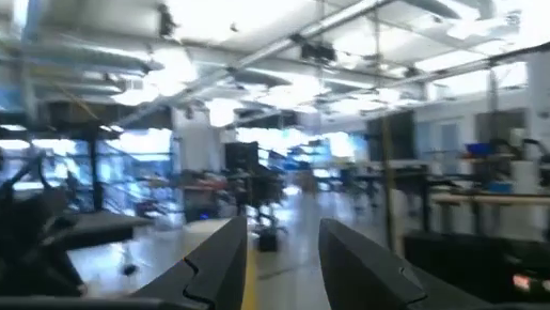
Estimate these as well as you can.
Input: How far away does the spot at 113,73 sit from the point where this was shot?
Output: Close to 4850 millimeters.
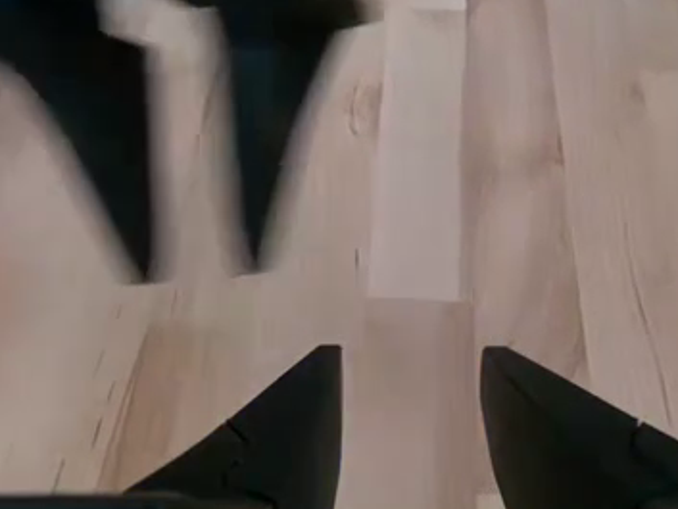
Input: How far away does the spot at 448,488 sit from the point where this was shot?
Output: Close to 229 millimeters.
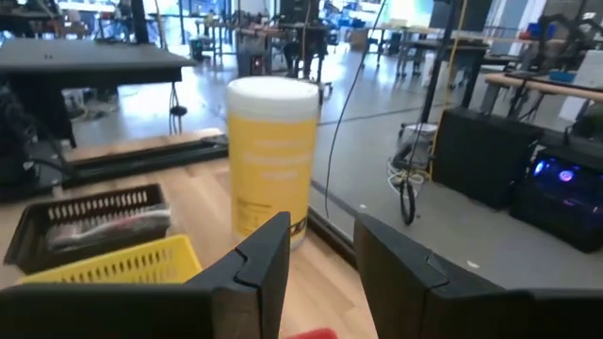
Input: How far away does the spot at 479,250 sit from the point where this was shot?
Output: Close to 1773 millimeters.
